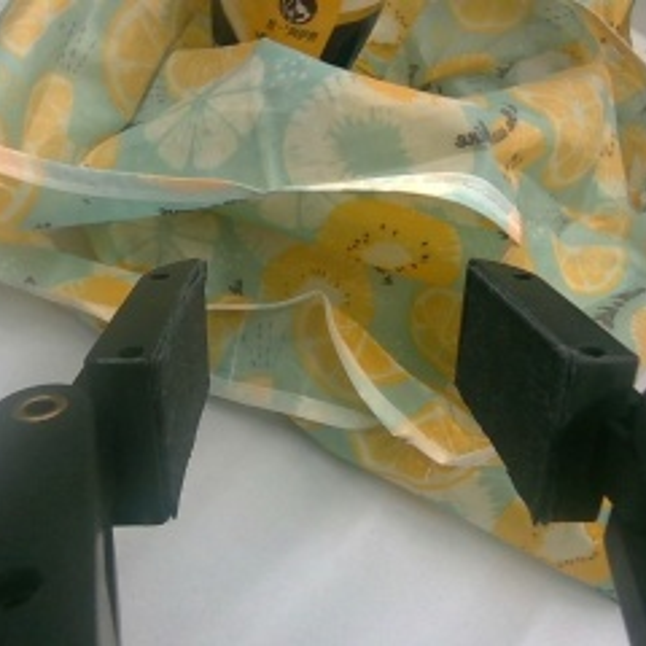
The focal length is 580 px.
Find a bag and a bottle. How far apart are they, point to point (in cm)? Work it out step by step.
Bag: pixel (138, 149), depth ≈ 18.1 cm
Bottle: pixel (324, 28), depth ≈ 18.2 cm
Offset in the image plane ≈ 7.0 cm
Depth offset = 18.2 - 18.1 = 0.1 cm
Total distance = √(offset in the image plane² + depth offset²) = √(7.0² + 0.1²) = 7.0 cm
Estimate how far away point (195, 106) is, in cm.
17.7
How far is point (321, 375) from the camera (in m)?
0.201
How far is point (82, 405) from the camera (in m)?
0.074
